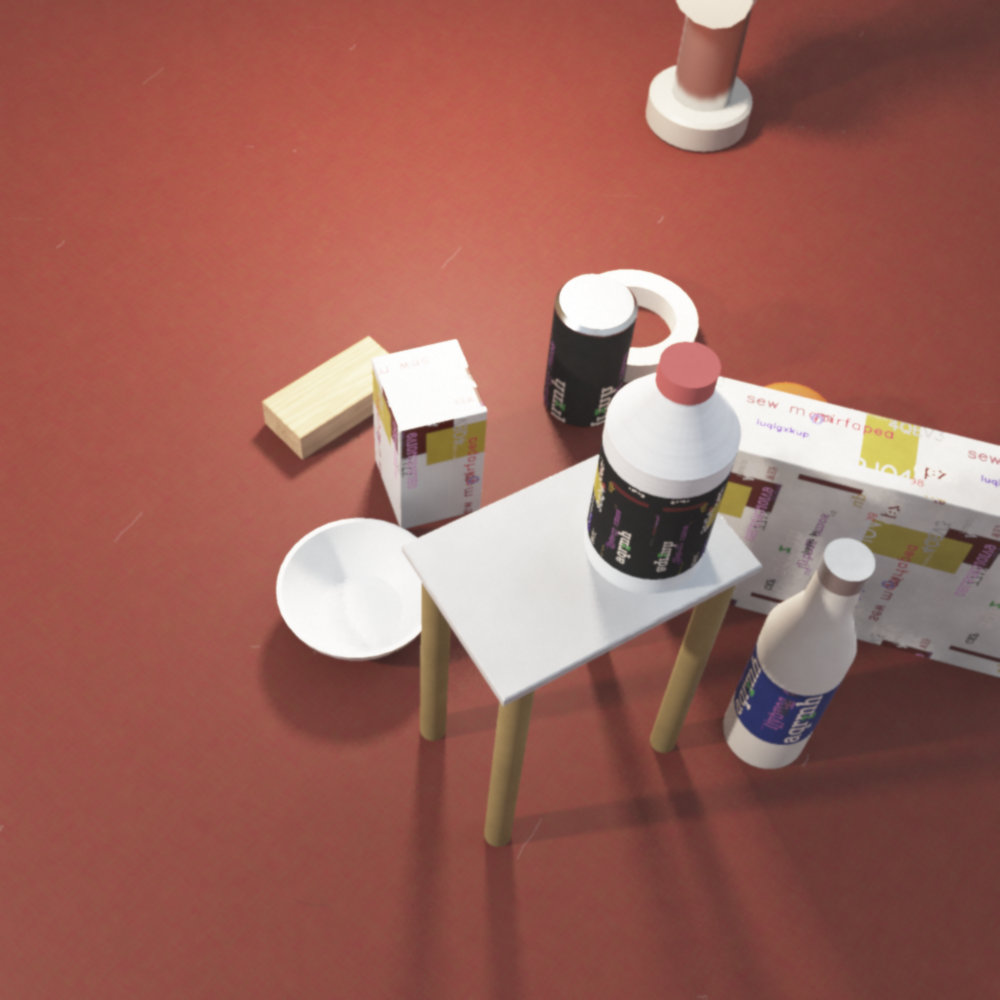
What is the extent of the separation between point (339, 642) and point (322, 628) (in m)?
0.018

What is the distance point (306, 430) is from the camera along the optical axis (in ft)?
3.469

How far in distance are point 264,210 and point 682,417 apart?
2.365 ft

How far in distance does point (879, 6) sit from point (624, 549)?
1.044 metres

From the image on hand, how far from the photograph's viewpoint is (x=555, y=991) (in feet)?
2.763

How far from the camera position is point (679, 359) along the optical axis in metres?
0.633

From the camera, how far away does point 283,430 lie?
107.2 centimetres

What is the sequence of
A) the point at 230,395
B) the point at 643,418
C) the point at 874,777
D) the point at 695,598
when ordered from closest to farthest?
the point at 643,418, the point at 695,598, the point at 874,777, the point at 230,395

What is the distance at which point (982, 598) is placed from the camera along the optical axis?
0.923 meters

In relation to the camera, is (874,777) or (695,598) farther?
(874,777)

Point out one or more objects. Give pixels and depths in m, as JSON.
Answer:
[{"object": "block", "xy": [325, 400], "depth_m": 1.077}, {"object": "bottle", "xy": [799, 661], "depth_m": 0.823}]

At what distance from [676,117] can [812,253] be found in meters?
0.198

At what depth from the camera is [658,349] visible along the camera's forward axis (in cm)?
113.6

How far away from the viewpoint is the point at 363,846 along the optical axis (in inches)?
35.07

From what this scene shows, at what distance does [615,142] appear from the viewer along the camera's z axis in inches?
52.33

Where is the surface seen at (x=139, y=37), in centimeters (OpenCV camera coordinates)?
(-38.2, -49.0, 138.7)

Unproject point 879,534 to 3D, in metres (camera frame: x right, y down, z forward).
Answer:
(0.260, 0.024, 0.899)

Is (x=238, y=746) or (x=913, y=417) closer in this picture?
(x=238, y=746)
